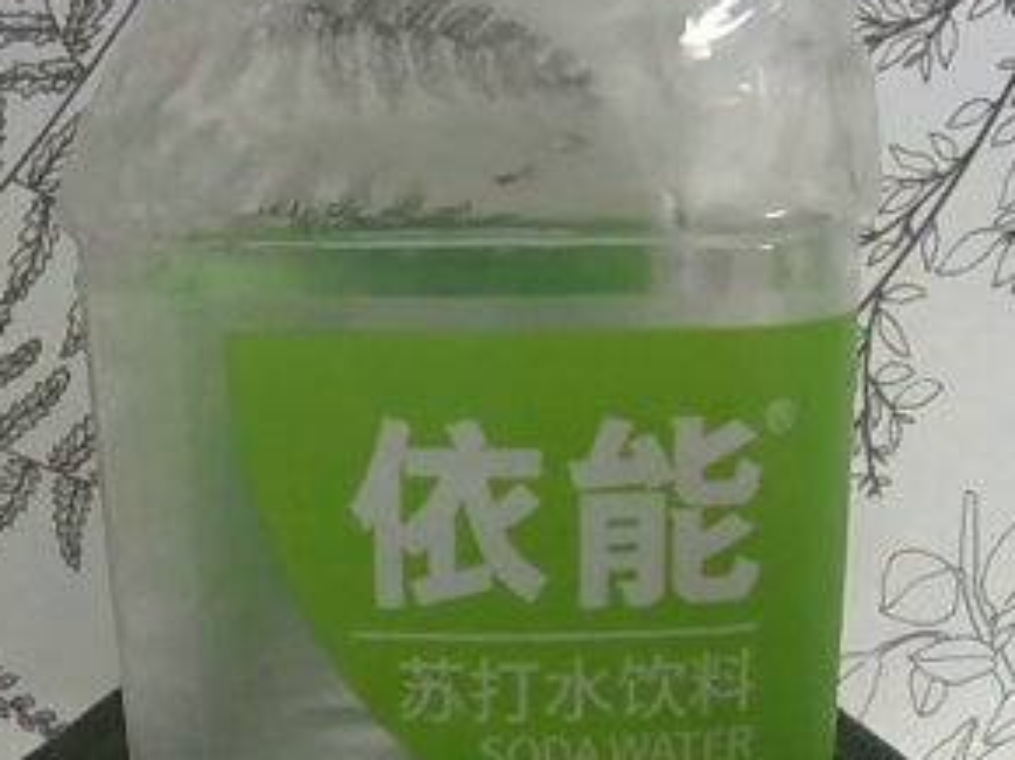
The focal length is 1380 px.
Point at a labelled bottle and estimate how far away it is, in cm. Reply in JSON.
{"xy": [470, 183], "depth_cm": 8.2}
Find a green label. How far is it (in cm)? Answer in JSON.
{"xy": [558, 544], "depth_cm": 8.6}
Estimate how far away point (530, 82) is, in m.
0.084
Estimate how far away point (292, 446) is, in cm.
8.5
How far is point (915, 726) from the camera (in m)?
0.156
